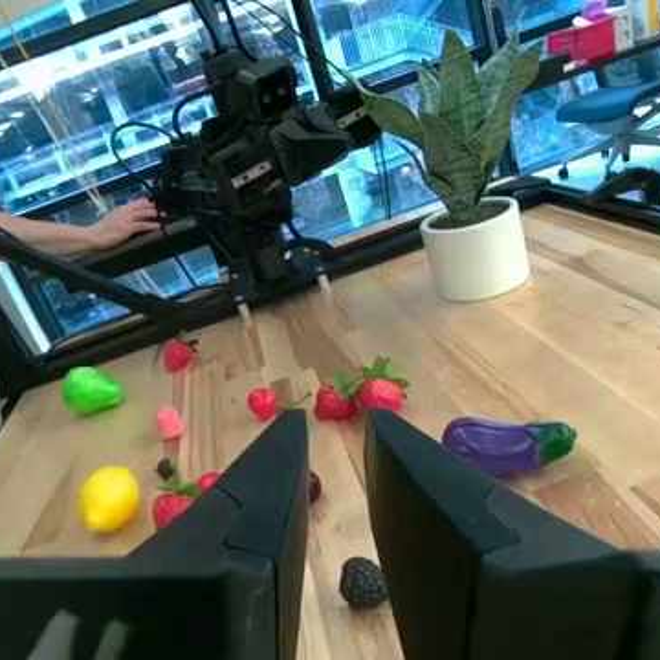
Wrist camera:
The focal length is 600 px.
If the photo is flipped horizontally, on which side of the lemon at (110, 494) would the purple eggplant appear: right or left?
Answer: Left.
Looking from the camera, where would a wedge on the purple eggplant stop it from drifting sideways into the strawberry at (334, 396), left or right?
Answer: Left.
To push the strawberry at (334, 396) toward the lemon, which side of the strawberry at (334, 396) does my hand go on, left or right, from the camera's view?
Answer: Right.
